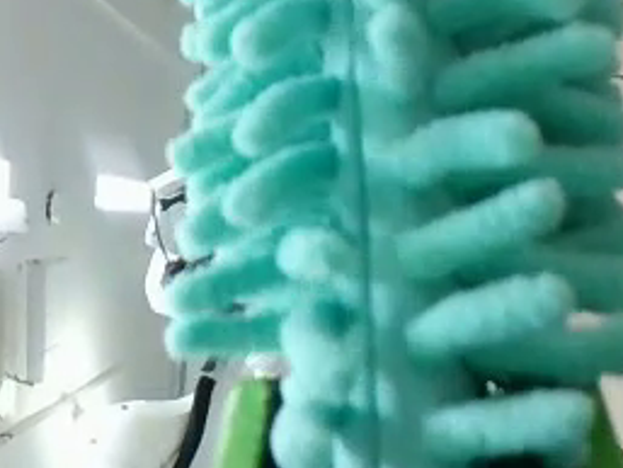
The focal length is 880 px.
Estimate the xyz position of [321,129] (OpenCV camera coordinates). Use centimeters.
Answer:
(0.1, -1.4, 11.3)

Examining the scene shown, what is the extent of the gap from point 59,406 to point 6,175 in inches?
46.54

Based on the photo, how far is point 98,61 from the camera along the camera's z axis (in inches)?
152.67

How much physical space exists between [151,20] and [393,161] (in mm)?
4654

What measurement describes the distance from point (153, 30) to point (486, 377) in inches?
185.63

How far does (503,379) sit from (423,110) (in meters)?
0.04

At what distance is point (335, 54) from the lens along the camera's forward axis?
4.42 inches

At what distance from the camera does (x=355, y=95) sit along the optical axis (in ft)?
0.36

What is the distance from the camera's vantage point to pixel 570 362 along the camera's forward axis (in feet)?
0.35

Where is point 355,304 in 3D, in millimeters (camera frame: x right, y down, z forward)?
(5, 9, 108)

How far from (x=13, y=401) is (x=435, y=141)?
350.4 cm

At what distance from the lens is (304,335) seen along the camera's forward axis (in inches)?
4.34

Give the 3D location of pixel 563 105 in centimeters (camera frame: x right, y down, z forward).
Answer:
(3.3, -1.6, 10.9)

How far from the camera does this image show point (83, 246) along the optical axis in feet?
12.91

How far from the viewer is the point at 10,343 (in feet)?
10.86

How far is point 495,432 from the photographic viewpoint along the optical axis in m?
0.10

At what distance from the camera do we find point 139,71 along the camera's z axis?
14.564 ft
